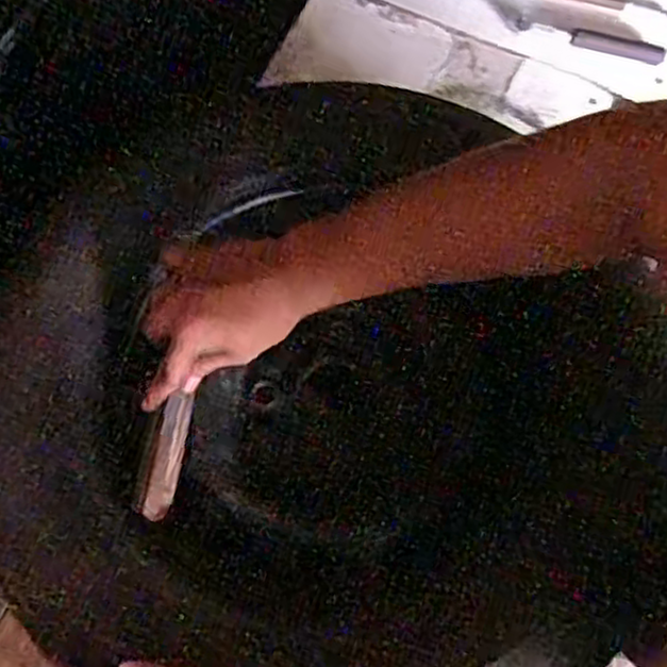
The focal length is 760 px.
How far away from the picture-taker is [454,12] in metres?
0.871

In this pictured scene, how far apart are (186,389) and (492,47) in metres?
0.552

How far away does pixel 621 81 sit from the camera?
0.853m

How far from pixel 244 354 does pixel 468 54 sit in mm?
511

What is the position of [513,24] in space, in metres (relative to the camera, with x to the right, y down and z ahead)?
(0.203, -0.349, 0.866)

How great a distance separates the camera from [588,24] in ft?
2.862

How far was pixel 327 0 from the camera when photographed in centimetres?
86.2

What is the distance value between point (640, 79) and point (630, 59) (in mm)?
27

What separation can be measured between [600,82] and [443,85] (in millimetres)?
177

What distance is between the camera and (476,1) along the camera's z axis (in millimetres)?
868

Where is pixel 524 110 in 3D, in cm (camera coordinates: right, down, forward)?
(20.9, -24.3, 83.2)

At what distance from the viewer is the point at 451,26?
86.8cm

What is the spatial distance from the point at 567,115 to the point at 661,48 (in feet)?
0.458

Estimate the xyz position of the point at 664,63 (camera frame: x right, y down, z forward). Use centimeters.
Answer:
(37.1, -30.3, 85.5)

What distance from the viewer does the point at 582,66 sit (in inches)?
33.54

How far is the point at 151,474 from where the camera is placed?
1.833 feet

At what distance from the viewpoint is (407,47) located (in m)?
0.859

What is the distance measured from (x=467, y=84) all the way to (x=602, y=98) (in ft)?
0.490
